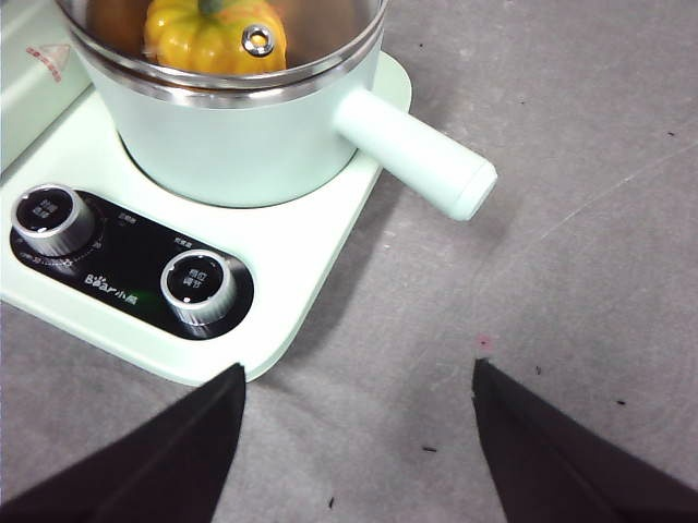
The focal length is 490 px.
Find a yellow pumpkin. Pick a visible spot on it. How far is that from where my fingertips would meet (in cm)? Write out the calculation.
Where the fingertips would meet: pixel (361, 377), depth ≈ 12.3 cm
Yellow pumpkin: pixel (192, 35), depth ≈ 27.1 cm
Forward = object depth − fingertip depth = 27.1 − 12.3 = 14.8 cm
Right of the fingertips ≈ -9.1 cm
Down from the fingertips ≈ -15.3 cm
Distance = √(forward² + right² + down²) = √(14.8² + (-9.1)² + (-15.3)²) = 23.2 cm
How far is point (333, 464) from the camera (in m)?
0.275
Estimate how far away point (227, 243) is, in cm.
27.0
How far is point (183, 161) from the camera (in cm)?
24.9
